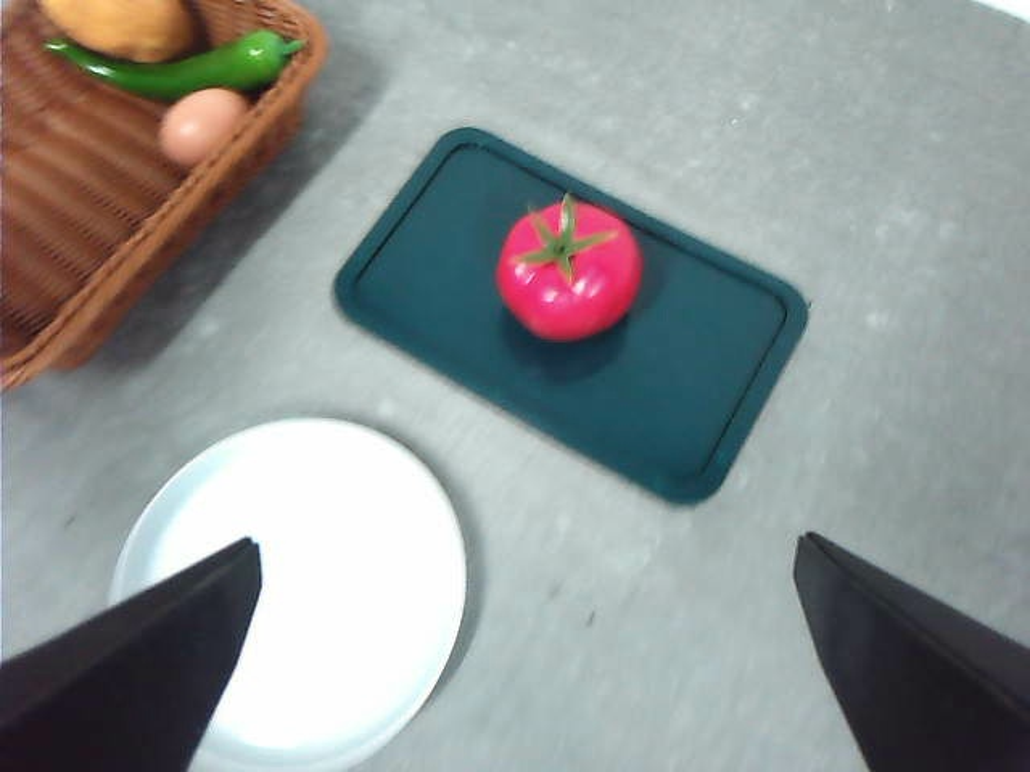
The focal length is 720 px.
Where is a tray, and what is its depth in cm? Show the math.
Position in the image: (708, 404)
Edges: (386, 208), (760, 409)
Apparent span = sqrt((760 - 386)^2 + (409 - 208)^2) = 425 px
Physical span: about 26.5 cm
Depth = focal length * physical span / apparent span = 720 * 26.5 / 425 = 44.9 cm
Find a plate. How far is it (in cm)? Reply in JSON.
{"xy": [308, 597], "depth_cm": 39.7}
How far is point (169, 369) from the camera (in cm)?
44.2
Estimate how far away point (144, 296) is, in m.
0.458
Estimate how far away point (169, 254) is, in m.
0.447
